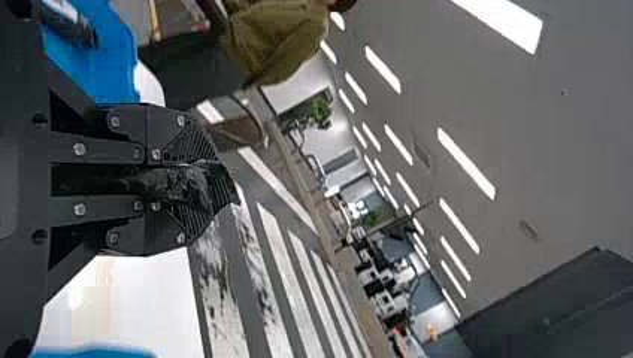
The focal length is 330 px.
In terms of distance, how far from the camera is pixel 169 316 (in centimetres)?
44.1

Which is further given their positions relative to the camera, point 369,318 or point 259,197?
point 369,318

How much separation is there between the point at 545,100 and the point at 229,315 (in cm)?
280.6

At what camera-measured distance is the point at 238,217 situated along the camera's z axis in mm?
3123

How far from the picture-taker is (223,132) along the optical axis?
1.805m

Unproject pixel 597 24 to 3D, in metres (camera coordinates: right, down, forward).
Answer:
(1.573, -0.872, 1.834)

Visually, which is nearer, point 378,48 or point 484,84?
point 484,84

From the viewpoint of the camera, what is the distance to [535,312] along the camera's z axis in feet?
4.160

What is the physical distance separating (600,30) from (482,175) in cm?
258.2

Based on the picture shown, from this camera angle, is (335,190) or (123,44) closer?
(123,44)

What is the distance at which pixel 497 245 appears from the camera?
5008mm

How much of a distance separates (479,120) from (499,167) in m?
0.622

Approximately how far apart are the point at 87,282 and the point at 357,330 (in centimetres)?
595.0

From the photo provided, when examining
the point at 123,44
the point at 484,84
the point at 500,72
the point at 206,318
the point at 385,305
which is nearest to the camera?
the point at 123,44

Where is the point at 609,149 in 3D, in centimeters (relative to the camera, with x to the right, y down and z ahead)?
(194.9, -18.7, 217.3)

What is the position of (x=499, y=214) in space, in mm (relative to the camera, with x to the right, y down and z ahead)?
(2415, 498, 4380)

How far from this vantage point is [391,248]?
10111mm

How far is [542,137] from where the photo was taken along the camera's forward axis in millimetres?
2767

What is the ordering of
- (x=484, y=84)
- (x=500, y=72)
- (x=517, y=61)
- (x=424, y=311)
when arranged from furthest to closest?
1. (x=424, y=311)
2. (x=484, y=84)
3. (x=500, y=72)
4. (x=517, y=61)

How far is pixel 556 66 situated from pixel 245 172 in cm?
341.5

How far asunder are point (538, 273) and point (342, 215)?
5.418 m

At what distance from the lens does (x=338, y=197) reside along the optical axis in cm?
907.3

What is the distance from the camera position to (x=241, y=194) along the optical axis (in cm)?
360.9
